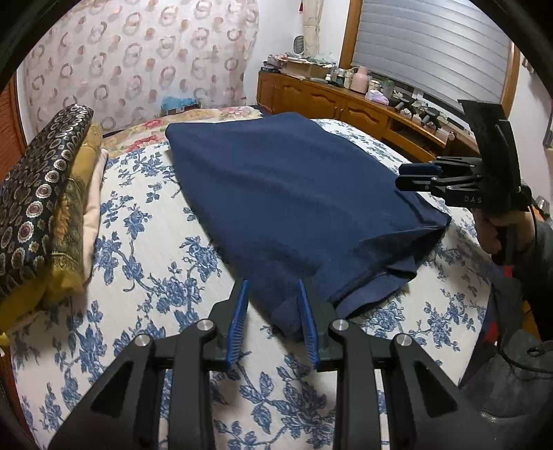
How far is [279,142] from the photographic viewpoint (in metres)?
0.271

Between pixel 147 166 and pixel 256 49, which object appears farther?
pixel 256 49

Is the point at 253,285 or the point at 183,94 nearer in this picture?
the point at 253,285

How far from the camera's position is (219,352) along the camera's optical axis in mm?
65

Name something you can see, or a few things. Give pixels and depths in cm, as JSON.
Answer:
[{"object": "blue-flowered quilt", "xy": [148, 249], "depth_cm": 16.2}, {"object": "wooden cabinet", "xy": [328, 100], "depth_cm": 135.9}, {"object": "navy blue garment", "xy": [293, 187], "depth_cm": 20.5}]

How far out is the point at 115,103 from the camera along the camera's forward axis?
47.56 inches

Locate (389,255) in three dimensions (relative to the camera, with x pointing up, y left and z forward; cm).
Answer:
(-2.1, -9.4, 15.5)

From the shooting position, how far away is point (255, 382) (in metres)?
0.104

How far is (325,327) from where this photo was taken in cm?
7.6

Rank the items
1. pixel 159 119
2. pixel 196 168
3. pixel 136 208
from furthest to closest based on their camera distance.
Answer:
pixel 159 119, pixel 196 168, pixel 136 208

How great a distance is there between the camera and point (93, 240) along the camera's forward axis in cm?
14.5

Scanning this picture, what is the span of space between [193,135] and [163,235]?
15.9cm

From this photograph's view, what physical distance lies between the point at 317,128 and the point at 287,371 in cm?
34.5

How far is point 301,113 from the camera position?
1.641 meters

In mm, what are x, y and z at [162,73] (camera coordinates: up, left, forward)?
(1387, 986, 1300)

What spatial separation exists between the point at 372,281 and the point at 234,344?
0.114 m

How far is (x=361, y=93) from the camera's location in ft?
4.442
